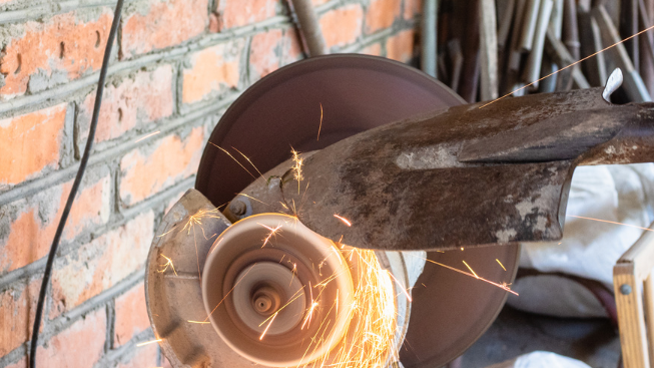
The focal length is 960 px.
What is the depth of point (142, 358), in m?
1.353
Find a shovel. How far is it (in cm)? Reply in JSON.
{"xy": [481, 167], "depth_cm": 84.9}
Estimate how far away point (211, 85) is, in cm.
137.4
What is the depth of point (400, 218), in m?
0.831
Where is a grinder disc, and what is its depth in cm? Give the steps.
Location: (331, 120)
Edges: (267, 75), (487, 325)
Apparent size = √((487 - 267)² + (325 - 75)²) = 333 px
True size ≈ 37.2 cm
Depth = focal length · true size / apparent size = 960 · 37.2 / 333 = 107.2 cm
